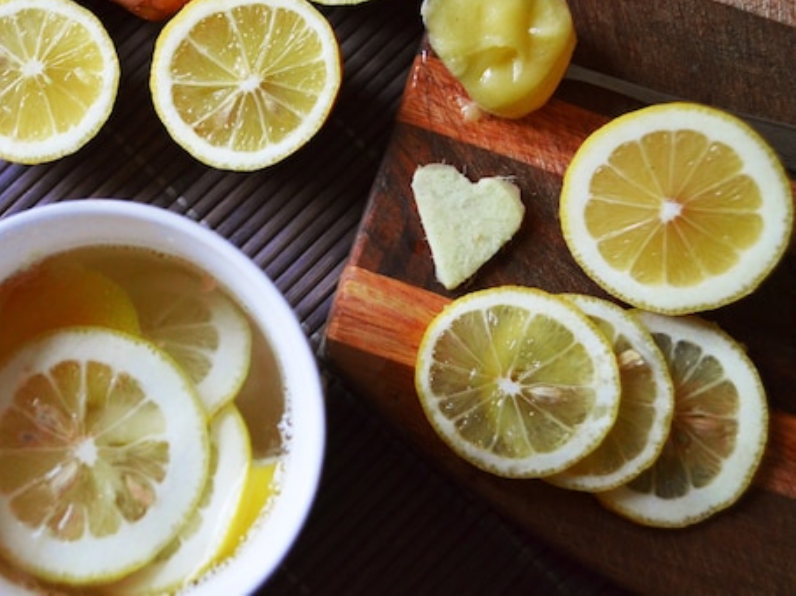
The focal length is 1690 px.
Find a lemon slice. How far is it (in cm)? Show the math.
Pixel: (86, 456)
Edges: (39, 575), (132, 337)
Span in the image = sqrt((132 - 39)^2 + (575 - 337)^2) = 256 px
Real span ≈ 5.6 cm
Depth = focal length * real span / span in the image = 1690 * 5.6 / 256 = 37.0 cm
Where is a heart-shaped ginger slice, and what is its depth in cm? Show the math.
Pixel: (465, 218)
Edges: (451, 165), (476, 270)
Span in the image = sqrt((476 - 451)^2 + (270 - 165)^2) = 108 px
Real span ≈ 2.6 cm
Depth = focal length * real span / span in the image = 1690 * 2.6 / 108 = 40.7 cm
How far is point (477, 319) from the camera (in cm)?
40.2
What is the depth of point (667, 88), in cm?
41.6
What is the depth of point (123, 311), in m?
0.380
